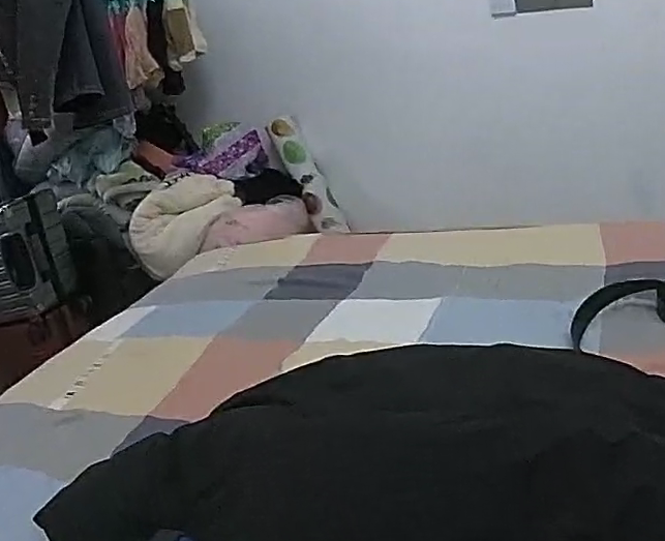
Along the camera's viewing axis, pixel 592,163 is 2.02 m out.
Pixel 370,432 is at a depth of 0.41 m.
As far as I can tell, pixel 437,237 is 1.33 m from the camera.
